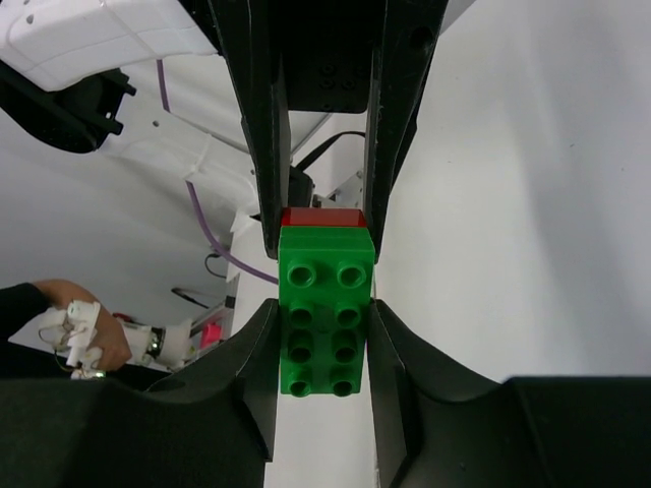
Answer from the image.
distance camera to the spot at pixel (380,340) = 4.4in
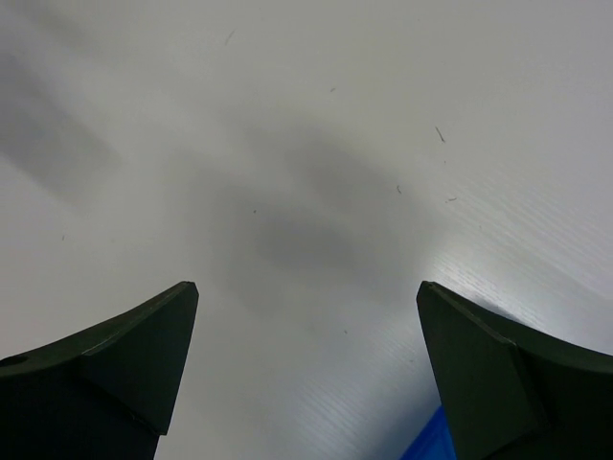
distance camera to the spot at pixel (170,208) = 13.0in
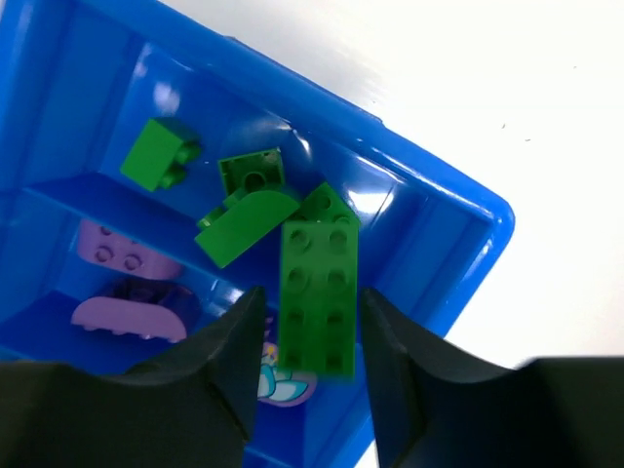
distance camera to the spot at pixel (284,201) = 6.7in
